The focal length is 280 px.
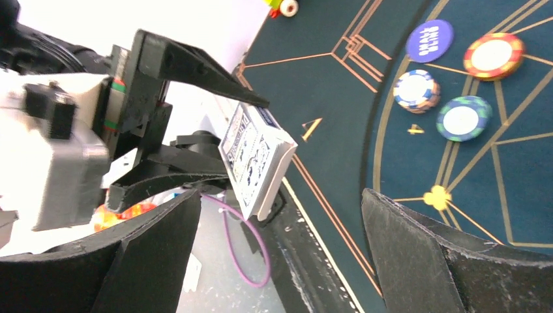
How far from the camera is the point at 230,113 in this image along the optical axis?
2.008ft

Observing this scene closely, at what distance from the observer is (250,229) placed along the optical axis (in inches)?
19.76

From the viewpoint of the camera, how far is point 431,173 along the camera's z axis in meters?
0.29

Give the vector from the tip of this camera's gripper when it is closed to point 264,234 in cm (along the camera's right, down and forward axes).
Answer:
(-2.7, 9.8, 32.5)

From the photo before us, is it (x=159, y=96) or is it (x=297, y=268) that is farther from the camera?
(x=297, y=268)

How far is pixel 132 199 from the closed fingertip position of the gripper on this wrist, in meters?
0.10

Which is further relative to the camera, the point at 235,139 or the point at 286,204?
the point at 286,204

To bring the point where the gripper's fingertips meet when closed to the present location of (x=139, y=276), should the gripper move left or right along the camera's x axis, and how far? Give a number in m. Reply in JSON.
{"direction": "left", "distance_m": 0.043}

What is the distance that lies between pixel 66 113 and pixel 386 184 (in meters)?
0.30

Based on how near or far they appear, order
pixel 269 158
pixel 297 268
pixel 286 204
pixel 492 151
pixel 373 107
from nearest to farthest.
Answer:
pixel 269 158 < pixel 492 151 < pixel 373 107 < pixel 297 268 < pixel 286 204

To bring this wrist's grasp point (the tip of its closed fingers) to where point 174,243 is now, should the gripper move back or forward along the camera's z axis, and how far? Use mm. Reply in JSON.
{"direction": "back", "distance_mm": 32}

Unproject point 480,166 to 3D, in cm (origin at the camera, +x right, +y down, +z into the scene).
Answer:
(18.5, 0.6, 26.2)

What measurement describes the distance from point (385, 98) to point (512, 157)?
0.15 m

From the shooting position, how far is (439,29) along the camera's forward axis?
0.992 feet

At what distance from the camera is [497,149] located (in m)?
0.25

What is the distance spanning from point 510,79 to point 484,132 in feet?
0.17

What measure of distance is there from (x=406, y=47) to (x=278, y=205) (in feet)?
0.93

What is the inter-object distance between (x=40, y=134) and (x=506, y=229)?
0.33 m

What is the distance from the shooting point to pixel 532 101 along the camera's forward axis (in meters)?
0.24

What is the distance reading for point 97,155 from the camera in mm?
121

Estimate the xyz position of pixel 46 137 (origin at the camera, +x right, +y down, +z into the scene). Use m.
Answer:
(-0.092, -0.009, 0.110)

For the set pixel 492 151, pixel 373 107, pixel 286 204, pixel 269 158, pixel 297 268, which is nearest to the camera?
pixel 269 158

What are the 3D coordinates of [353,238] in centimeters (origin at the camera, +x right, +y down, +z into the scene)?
(9.0, 9.8, 35.5)

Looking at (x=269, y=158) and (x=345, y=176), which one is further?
(x=345, y=176)

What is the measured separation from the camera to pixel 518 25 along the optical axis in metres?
0.25

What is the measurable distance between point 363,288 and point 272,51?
16.74 inches

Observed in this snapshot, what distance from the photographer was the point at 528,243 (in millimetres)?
230
